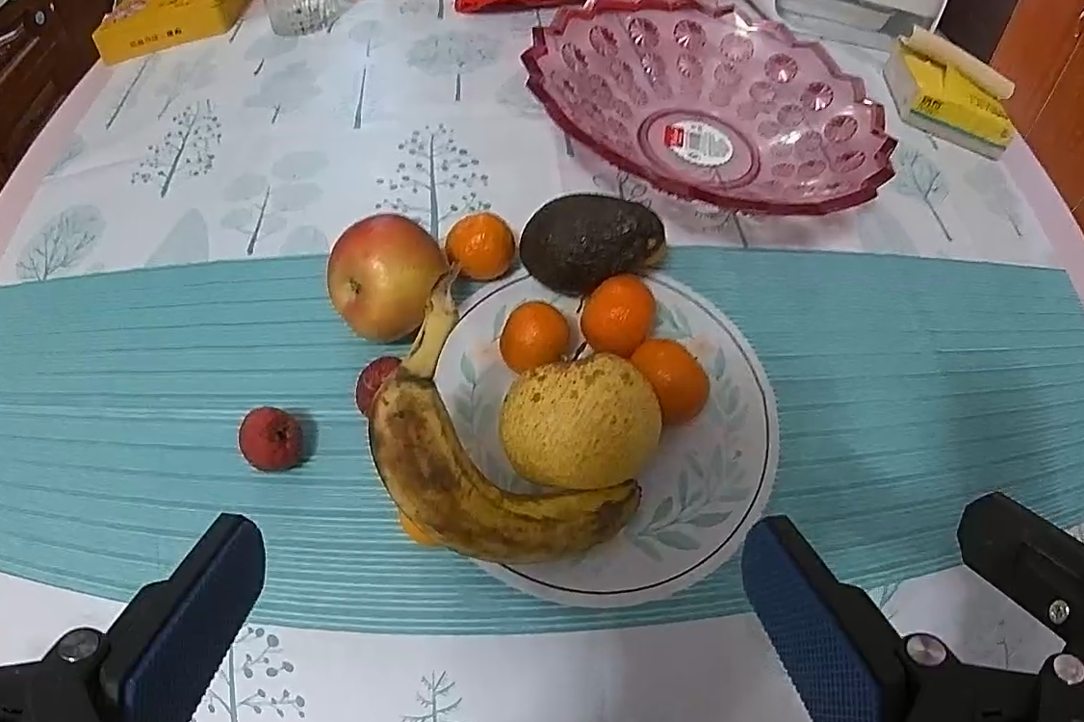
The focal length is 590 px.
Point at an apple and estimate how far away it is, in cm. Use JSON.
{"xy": [385, 289], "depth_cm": 29.5}
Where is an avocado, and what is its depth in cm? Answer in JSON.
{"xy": [592, 241], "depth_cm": 30.6}
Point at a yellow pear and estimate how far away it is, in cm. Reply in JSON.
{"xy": [582, 422], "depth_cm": 24.1}
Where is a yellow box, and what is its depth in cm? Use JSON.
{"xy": [178, 12], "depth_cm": 51.6}
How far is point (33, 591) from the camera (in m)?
0.254
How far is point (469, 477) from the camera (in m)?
0.233
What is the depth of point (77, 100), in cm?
51.3
